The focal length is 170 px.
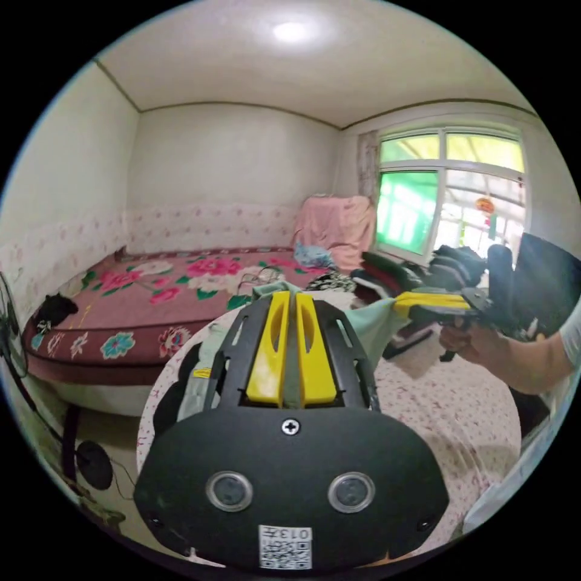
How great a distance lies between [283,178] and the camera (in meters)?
2.165

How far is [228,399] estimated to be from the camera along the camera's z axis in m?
0.058

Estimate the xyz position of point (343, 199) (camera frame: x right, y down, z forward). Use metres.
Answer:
(0.597, -1.121, 1.785)

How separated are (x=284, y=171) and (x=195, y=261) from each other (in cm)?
177.4

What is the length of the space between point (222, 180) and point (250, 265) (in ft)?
4.258

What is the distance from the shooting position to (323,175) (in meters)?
2.410

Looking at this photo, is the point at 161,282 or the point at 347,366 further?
the point at 161,282

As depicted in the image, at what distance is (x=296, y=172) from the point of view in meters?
2.207

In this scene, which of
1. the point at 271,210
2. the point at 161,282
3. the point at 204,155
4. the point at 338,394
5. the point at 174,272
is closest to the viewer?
the point at 338,394

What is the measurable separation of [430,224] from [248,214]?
2313 mm

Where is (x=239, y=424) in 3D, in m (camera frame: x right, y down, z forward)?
(-0.018, 0.044, 0.046)

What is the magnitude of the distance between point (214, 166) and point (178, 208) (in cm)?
69.7

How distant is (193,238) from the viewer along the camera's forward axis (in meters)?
1.919

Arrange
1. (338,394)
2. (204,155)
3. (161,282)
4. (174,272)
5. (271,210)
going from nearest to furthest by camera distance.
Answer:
1. (338,394)
2. (161,282)
3. (174,272)
4. (204,155)
5. (271,210)

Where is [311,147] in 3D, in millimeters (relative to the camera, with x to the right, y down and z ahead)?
(293, -2324, 2111)

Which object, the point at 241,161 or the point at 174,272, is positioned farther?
the point at 241,161

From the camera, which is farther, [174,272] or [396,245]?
[396,245]

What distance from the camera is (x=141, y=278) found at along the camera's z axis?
1.099m

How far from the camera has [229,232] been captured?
2.129 m

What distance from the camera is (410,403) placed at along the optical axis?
38.9cm

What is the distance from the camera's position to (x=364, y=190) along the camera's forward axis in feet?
6.444

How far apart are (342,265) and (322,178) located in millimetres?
1718

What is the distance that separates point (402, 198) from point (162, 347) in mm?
2750
